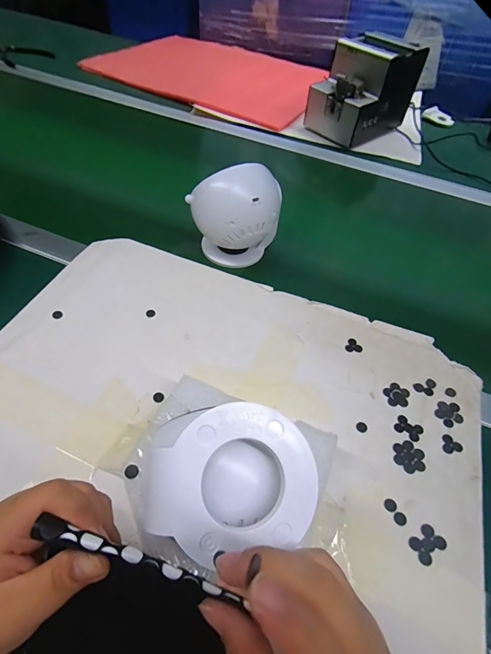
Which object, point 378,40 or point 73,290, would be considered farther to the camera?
point 378,40

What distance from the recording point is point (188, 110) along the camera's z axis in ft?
2.553

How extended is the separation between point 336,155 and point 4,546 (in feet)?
2.534

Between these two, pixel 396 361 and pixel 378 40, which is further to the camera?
pixel 378 40

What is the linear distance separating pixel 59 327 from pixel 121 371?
0.305 ft

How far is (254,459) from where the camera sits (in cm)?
21.6

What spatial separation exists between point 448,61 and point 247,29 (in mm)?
531

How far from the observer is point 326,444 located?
30.0cm

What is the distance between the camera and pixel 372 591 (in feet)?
0.886

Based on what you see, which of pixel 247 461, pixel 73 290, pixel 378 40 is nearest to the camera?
pixel 247 461

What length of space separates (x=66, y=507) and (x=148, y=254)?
344mm

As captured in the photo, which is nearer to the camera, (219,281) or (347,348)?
(347,348)

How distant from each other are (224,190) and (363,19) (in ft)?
2.782

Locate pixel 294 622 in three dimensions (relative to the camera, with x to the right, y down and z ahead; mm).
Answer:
(15, 88, 106)

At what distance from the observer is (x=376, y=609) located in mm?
264

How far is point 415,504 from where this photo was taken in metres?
0.310

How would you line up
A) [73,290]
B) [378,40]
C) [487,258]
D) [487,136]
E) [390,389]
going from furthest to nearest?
[487,258] > [487,136] > [378,40] > [73,290] > [390,389]

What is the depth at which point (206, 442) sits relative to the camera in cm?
19.7

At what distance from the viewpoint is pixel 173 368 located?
37.2 centimetres

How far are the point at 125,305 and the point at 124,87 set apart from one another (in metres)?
0.691

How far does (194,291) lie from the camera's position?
1.438 feet

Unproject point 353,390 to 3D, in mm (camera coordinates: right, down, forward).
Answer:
(112, 66, 373)

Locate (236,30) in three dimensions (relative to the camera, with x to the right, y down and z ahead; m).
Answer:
(-0.024, -0.830, 1.005)
